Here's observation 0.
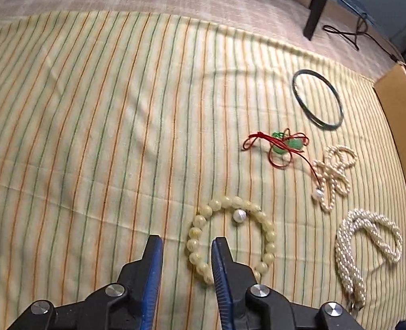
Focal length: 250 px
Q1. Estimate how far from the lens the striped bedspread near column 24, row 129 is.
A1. 5 inches

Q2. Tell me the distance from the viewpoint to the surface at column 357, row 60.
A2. 12 inches

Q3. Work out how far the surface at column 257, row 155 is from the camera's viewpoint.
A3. 7 inches

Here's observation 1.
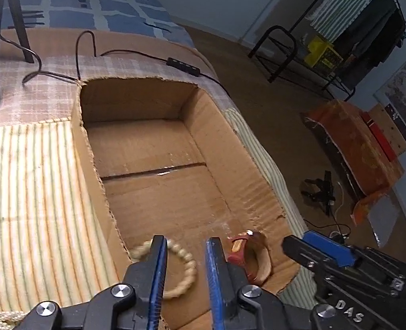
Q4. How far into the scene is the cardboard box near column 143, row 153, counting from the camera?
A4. 11 inches

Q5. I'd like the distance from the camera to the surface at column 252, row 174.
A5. 11 inches

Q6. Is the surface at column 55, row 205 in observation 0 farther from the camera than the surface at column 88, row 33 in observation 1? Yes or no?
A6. no

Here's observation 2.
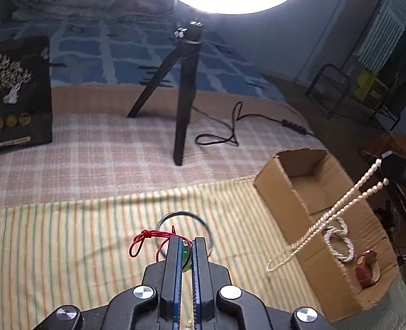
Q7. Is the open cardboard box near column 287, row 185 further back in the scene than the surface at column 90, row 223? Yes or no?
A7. yes

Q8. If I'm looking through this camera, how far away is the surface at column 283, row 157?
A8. 14 inches

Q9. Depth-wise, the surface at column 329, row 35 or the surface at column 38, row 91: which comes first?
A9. the surface at column 38, row 91

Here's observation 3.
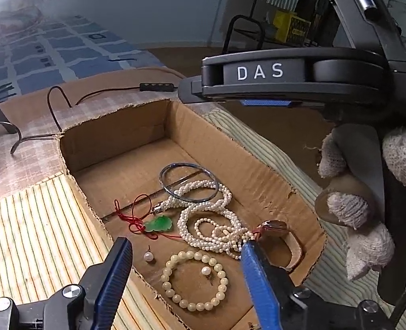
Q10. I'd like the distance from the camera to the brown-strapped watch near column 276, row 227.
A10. 9 inches

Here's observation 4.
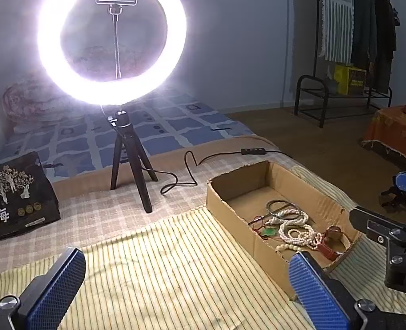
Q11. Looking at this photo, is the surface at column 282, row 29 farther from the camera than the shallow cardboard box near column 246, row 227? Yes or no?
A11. yes

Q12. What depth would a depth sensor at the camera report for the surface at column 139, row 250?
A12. 15 inches

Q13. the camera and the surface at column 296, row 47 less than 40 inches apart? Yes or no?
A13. no

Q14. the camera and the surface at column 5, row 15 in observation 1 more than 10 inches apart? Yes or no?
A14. yes

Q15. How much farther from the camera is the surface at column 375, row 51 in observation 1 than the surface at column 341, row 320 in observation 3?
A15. 64 inches

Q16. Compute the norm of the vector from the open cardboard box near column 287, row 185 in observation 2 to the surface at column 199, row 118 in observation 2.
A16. 9 inches

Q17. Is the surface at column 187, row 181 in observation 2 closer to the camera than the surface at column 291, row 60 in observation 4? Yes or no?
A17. yes

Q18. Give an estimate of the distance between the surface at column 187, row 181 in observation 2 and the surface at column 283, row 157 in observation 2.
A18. 6 inches

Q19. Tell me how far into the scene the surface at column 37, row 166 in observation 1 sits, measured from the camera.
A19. 8 inches

